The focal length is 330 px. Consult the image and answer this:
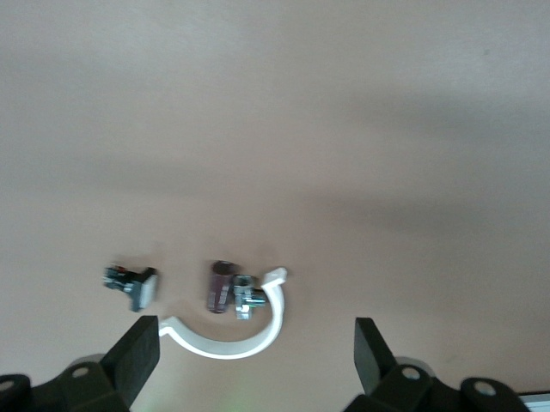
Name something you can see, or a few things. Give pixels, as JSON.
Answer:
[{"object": "white curved band", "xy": [232, 349]}]

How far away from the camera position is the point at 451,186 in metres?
0.357

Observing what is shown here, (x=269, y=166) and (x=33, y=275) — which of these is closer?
(x=269, y=166)

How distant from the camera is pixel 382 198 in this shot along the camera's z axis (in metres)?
0.368

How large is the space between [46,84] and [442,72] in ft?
1.309

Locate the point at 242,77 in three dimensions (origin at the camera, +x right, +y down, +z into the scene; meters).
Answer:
(-0.035, -0.131, 0.329)

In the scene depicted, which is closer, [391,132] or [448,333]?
[391,132]

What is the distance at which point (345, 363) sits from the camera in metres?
0.469

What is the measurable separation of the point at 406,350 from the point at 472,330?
0.290 feet

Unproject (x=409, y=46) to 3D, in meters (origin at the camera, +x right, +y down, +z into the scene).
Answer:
(0.123, -0.152, 0.307)

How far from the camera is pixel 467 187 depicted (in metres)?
0.356

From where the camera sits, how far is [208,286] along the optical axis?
43.3 centimetres

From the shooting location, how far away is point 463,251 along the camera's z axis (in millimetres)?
386

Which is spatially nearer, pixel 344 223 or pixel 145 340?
pixel 145 340

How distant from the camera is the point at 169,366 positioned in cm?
49.6

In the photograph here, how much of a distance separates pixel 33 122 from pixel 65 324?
289mm

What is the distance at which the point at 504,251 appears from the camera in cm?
38.2

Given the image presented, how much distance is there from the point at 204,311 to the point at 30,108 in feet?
1.025
